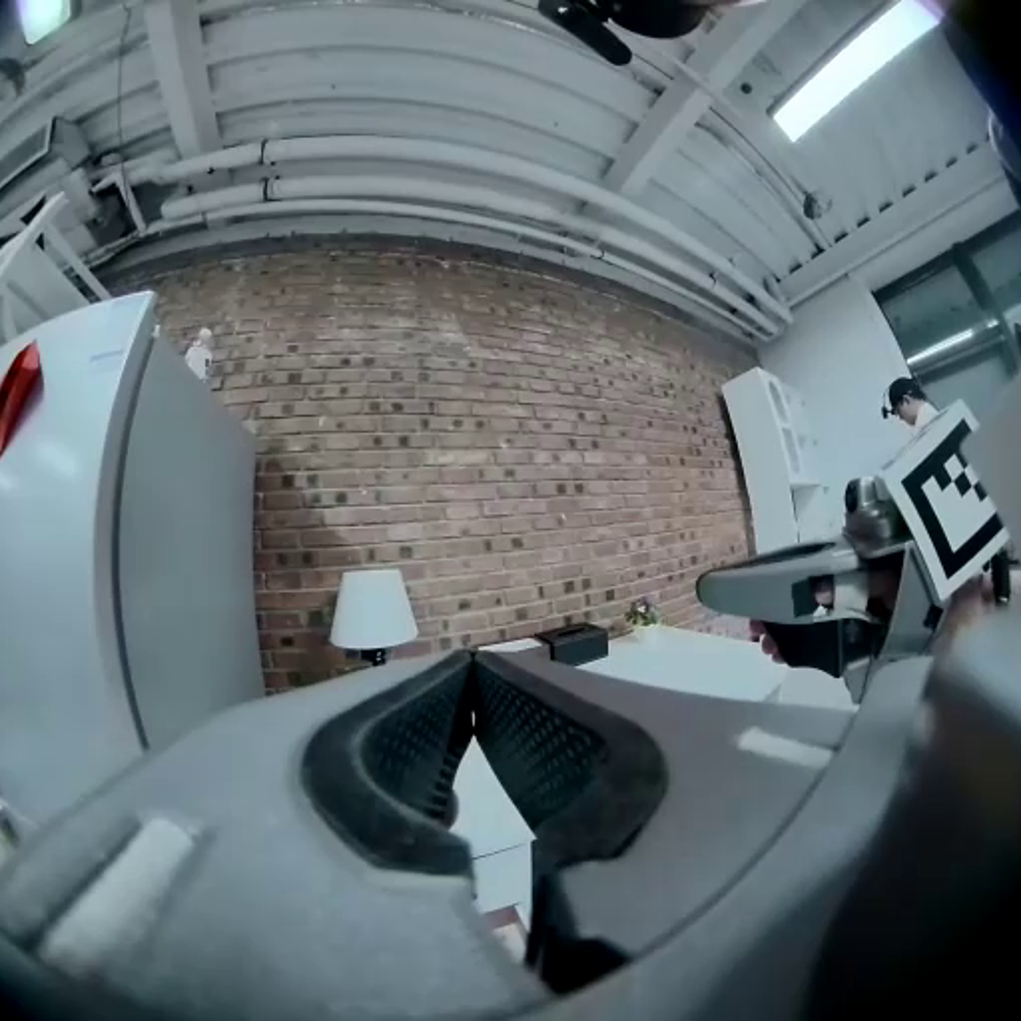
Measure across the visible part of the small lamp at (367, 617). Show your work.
True span: about 18.2 cm
Endpoints: (334, 619), (412, 615)
Span in pixels = sqrt((412 - 334)^2 + (619 - 615)^2) = 78 px
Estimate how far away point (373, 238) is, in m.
1.05
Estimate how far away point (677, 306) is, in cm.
161.7
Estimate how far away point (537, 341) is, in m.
1.17
